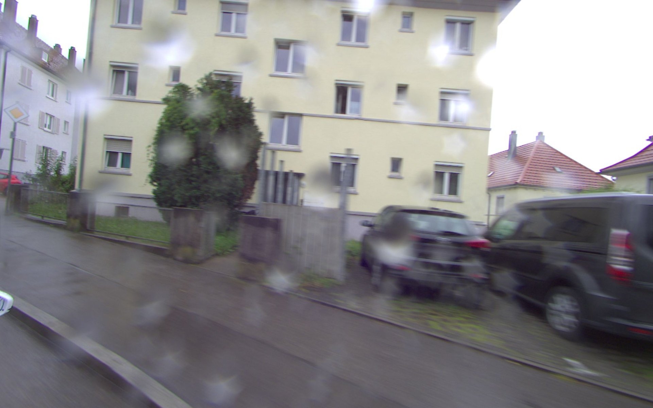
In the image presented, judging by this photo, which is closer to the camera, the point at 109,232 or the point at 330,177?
the point at 109,232

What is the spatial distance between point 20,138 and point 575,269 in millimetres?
35112

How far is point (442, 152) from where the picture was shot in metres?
13.1

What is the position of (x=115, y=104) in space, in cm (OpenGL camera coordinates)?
(-832, 409, -1317)

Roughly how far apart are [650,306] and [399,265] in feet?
8.92

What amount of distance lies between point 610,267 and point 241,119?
28.7ft

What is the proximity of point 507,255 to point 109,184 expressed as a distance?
13933 millimetres

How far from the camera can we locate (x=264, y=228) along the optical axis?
5.38m

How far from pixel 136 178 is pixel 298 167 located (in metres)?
6.36

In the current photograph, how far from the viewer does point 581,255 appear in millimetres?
4043

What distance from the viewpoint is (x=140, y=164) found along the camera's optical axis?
518 inches

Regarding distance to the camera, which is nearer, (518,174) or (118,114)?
(118,114)

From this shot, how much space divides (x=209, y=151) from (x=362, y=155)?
6.10 meters

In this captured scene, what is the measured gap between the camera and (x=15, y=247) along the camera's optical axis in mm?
6035

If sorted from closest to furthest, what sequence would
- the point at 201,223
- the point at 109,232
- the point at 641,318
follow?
1. the point at 641,318
2. the point at 201,223
3. the point at 109,232

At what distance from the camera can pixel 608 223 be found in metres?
3.70

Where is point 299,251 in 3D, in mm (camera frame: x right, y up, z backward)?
(-487, -632, -5828)

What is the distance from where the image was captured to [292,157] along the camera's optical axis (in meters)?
13.1

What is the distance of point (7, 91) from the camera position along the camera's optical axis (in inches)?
963

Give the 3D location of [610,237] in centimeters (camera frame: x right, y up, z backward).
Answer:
(323, -27, -384)

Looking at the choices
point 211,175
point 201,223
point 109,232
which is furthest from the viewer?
point 211,175

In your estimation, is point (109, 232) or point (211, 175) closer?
point (109, 232)

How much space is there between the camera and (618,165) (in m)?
17.9
